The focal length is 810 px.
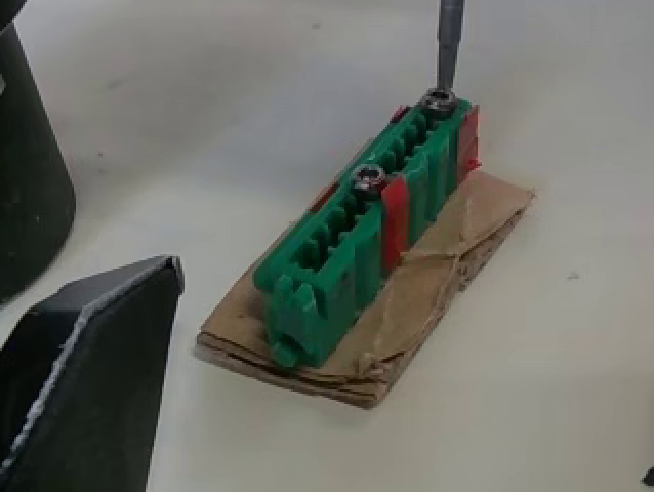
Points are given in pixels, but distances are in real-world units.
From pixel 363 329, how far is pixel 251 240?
2.7 cm

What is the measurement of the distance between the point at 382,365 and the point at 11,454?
53 millimetres

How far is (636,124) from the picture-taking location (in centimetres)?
14.2

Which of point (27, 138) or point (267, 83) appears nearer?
point (27, 138)

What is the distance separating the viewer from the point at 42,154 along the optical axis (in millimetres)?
123

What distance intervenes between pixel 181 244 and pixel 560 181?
0.06 metres

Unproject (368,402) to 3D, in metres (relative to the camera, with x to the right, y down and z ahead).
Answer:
(0.005, 0.020, 0.104)

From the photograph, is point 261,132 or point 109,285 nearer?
point 109,285

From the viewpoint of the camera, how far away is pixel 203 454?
3.99 inches

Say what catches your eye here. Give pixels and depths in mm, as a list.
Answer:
- green block [363, 226]: 108 mm

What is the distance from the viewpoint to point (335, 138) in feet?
0.47

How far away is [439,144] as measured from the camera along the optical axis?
118 millimetres

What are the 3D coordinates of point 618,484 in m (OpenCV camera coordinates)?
(0.034, 0.028, 0.093)

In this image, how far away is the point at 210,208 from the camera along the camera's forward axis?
0.13 meters

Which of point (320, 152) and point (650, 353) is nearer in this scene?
point (650, 353)

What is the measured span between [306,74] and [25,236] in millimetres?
64

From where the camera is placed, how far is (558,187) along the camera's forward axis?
13.1 centimetres

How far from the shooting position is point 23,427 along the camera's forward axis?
65 millimetres
